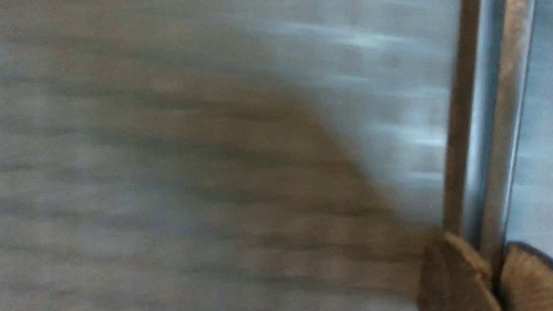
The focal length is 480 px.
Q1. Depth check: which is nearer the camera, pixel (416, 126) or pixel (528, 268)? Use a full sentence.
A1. Of pixel (416, 126) and pixel (528, 268), the one in front from the camera's view is pixel (528, 268).

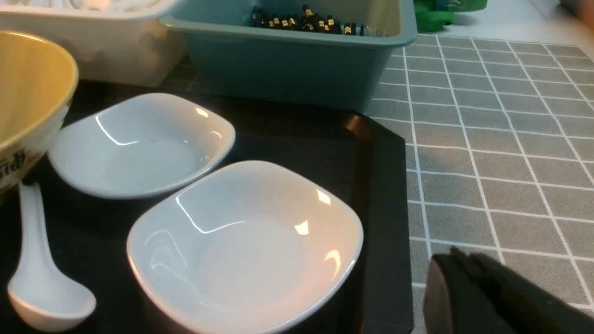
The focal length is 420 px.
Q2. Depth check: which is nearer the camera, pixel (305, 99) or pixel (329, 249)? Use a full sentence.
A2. Of pixel (305, 99) and pixel (329, 249), the one in front from the camera's view is pixel (329, 249).

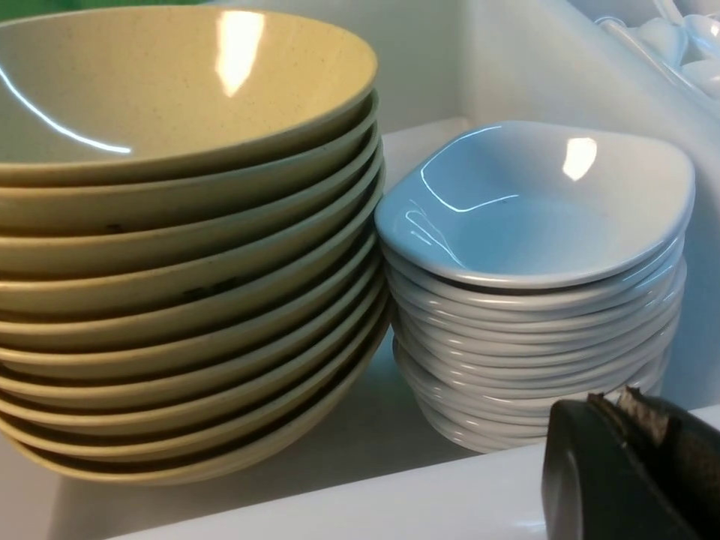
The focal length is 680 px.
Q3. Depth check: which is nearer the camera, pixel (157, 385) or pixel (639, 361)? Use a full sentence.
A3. Of pixel (157, 385) and pixel (639, 361), the one in front from the camera's view is pixel (157, 385).

